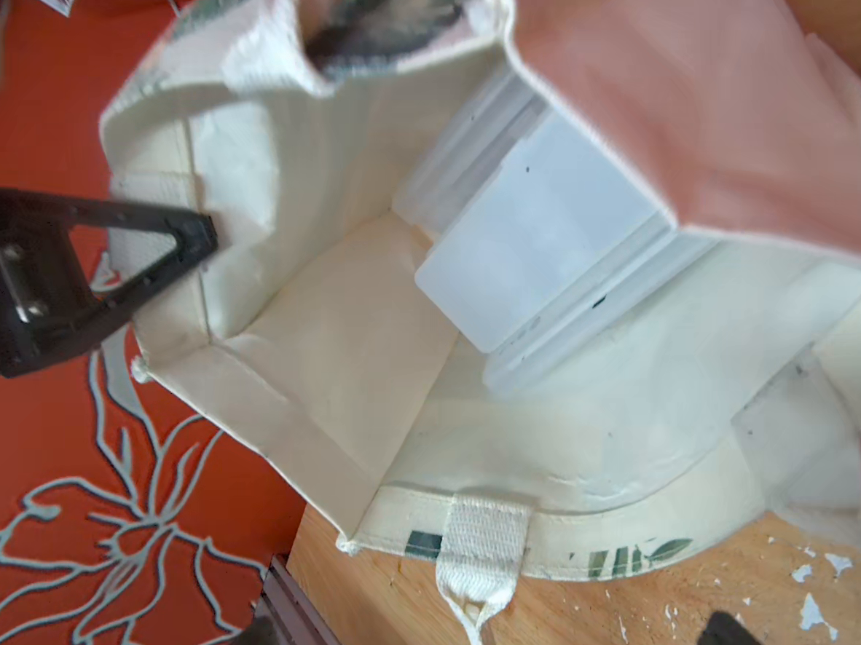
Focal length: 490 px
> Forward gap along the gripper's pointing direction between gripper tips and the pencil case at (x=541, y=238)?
185 mm.
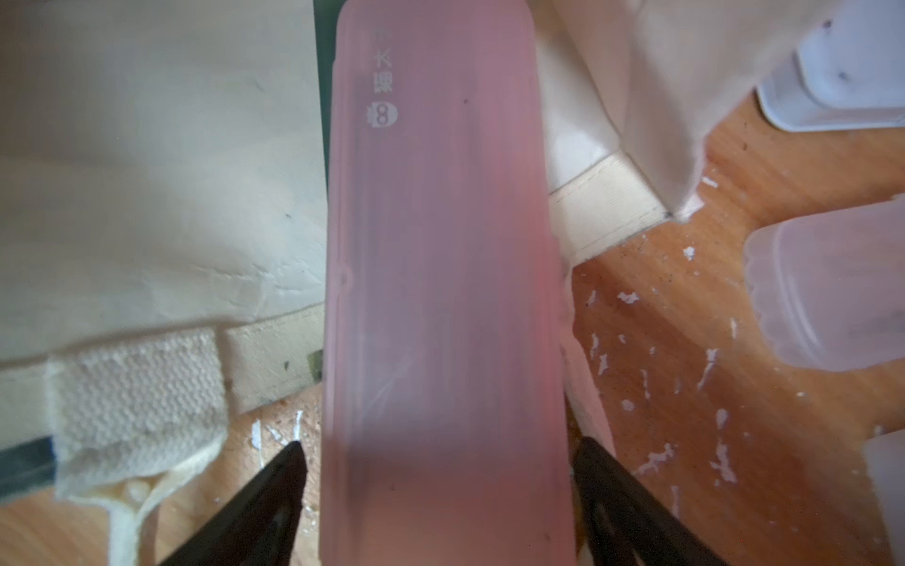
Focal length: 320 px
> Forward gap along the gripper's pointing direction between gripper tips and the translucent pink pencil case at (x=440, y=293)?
20 mm.
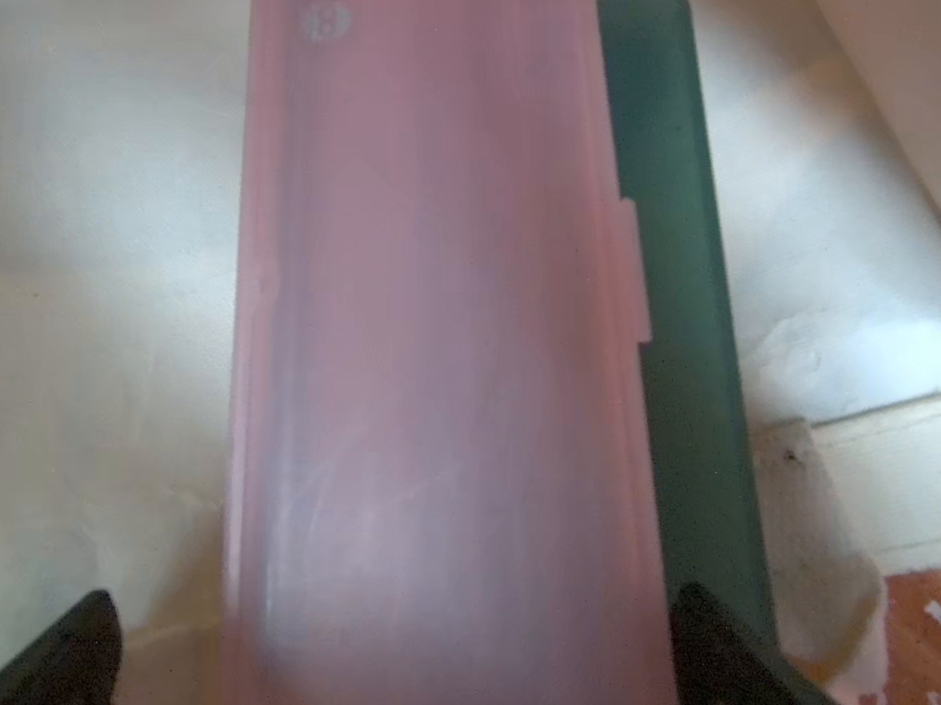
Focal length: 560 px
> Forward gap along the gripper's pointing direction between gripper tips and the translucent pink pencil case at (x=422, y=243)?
36 mm.
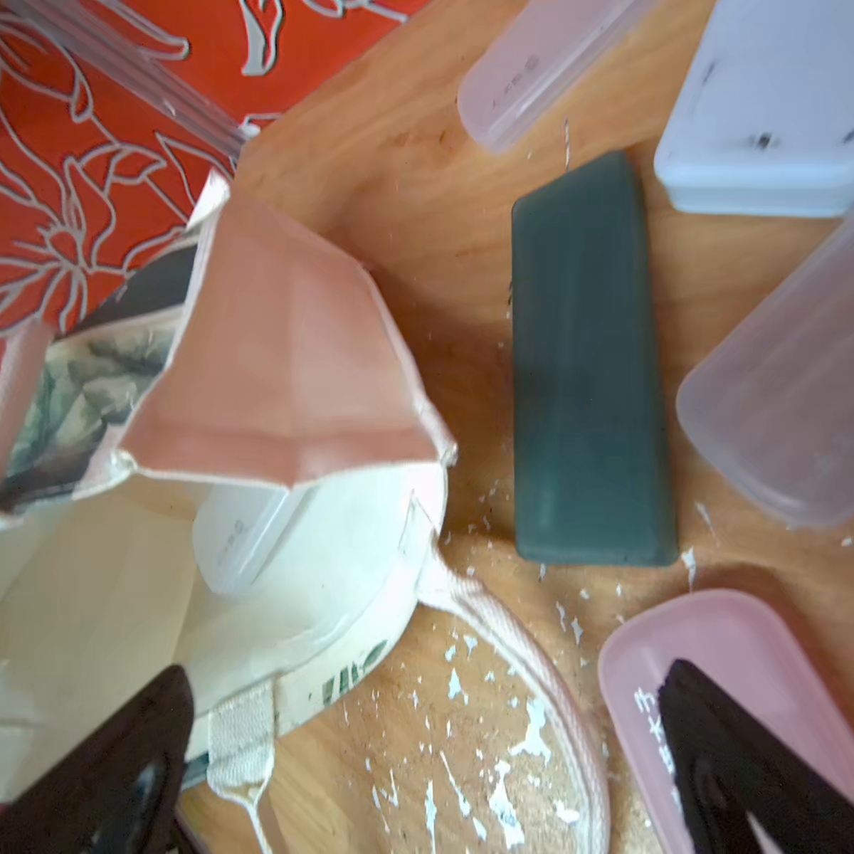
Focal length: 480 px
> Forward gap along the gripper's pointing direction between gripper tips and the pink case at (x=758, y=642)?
62 mm.
